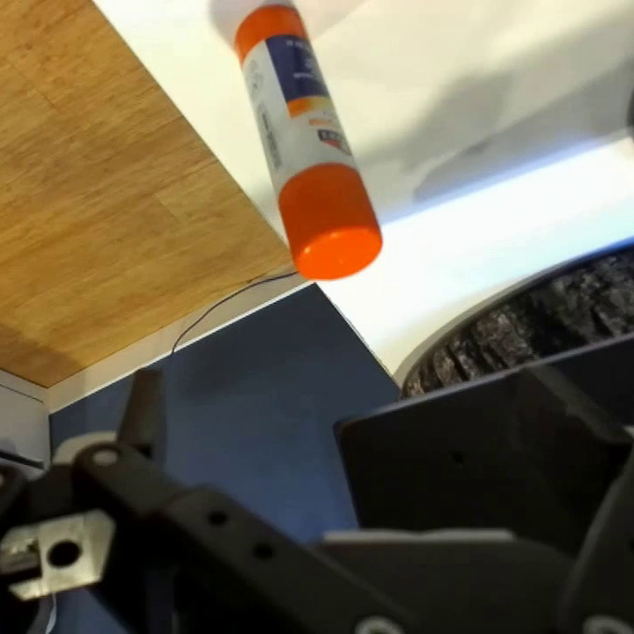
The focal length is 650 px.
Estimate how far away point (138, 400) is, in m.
0.139
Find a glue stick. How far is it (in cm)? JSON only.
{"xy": [327, 212], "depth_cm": 18.9}
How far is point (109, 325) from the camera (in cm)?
175.9
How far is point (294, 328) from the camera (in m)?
1.595
